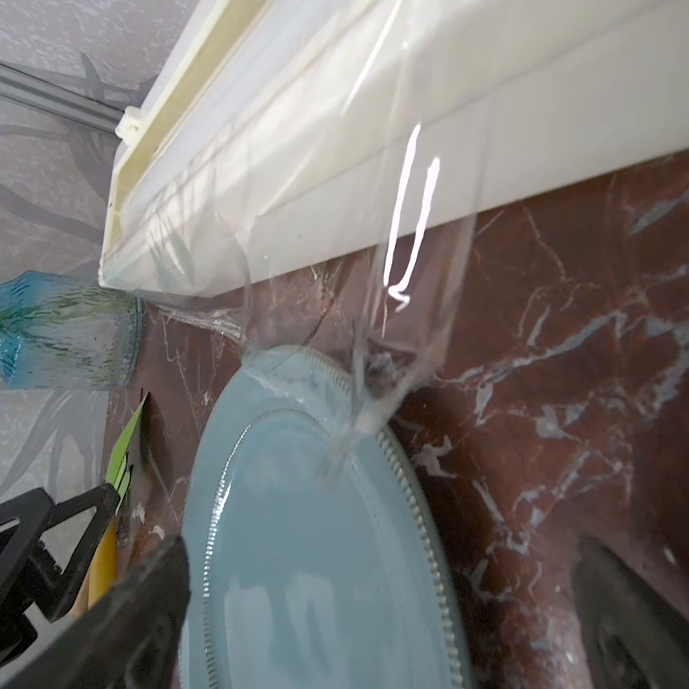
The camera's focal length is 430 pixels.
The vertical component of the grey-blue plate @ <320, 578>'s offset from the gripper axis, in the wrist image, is 8.5 cm down.
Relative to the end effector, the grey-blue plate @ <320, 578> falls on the left.
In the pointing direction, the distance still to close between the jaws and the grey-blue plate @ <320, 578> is 5.0 cm.
